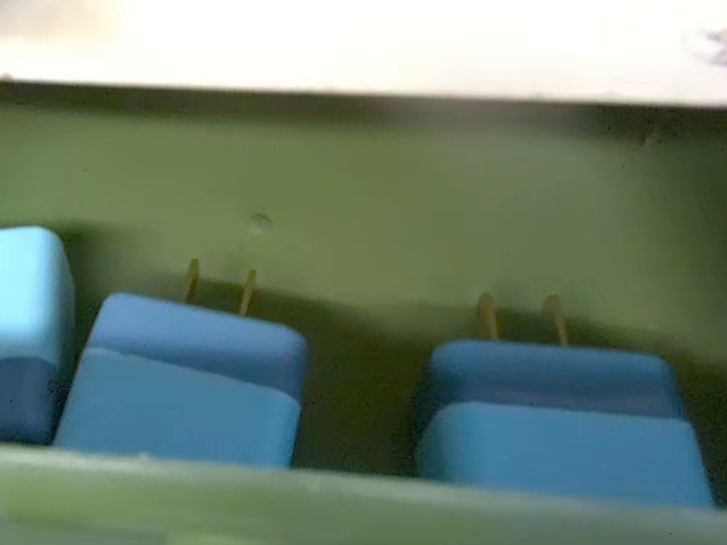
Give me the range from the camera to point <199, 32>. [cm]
12 centimeters
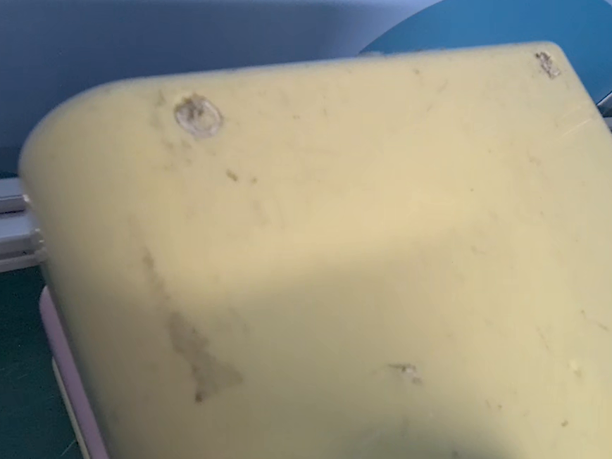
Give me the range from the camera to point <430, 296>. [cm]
11 centimeters
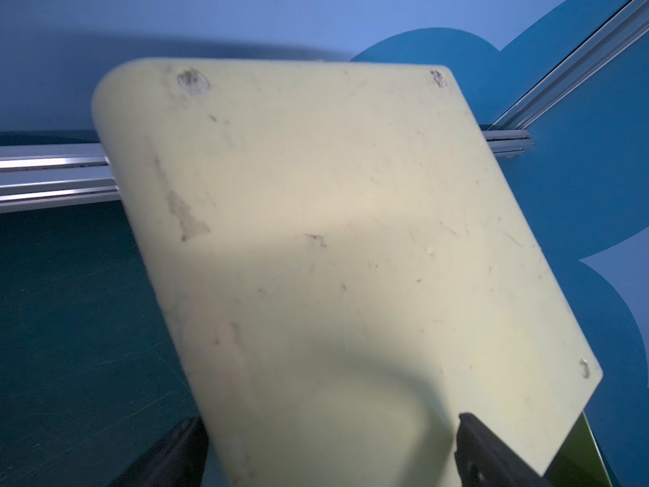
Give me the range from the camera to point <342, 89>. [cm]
12 centimeters
